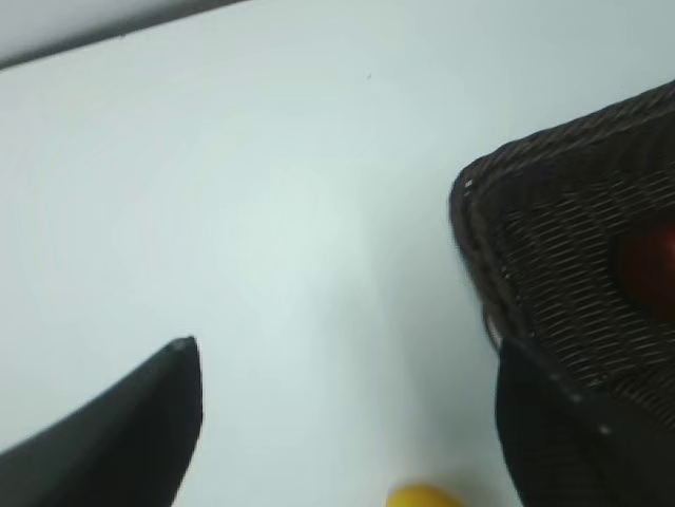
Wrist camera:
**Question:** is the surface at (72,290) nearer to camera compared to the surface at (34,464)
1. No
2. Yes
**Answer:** 1

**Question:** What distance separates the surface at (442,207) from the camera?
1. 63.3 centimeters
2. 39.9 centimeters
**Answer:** 2

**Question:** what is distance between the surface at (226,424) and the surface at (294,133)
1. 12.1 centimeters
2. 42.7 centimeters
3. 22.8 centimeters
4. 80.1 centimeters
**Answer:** 3

